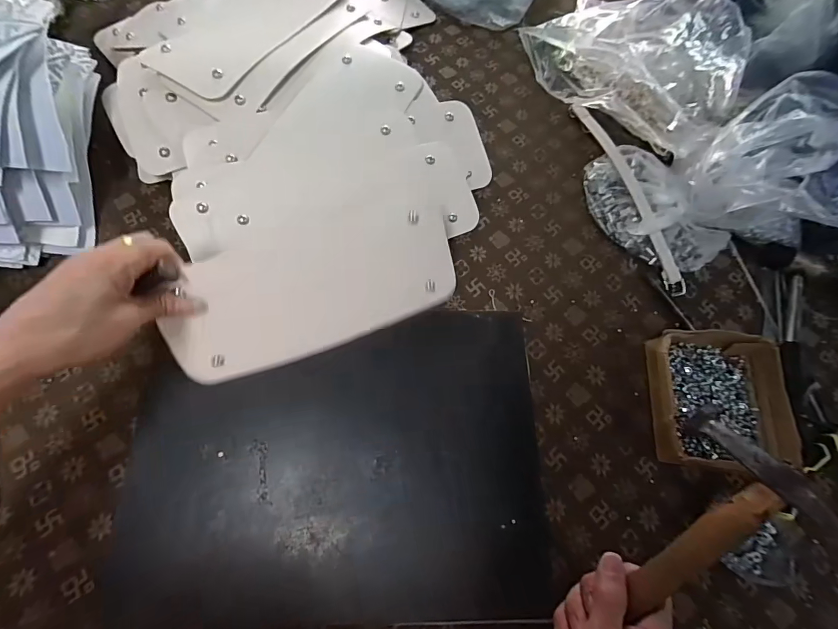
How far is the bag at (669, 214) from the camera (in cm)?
50.3
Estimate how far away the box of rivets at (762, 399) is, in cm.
42.5
